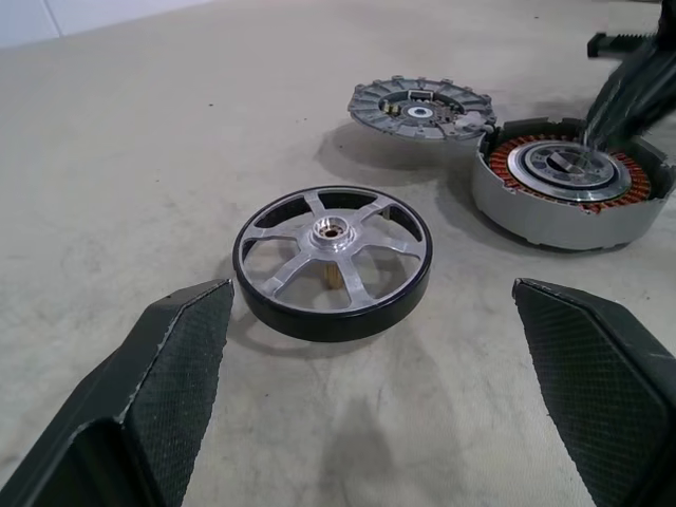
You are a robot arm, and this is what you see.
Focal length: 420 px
Input: Is the surface at 238,341 at a shallower depth than the surface at 340,188?
(a) Yes (b) No
Output: (a) Yes
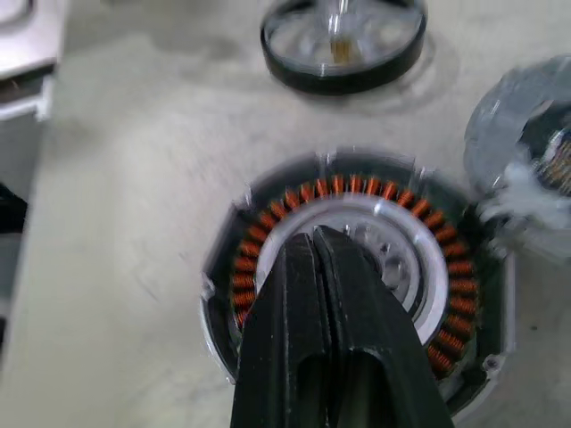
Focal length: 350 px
Input: Is the surface at 467,374 at a shallower depth than the surface at 86,275?
(a) No (b) Yes
Output: (b) Yes
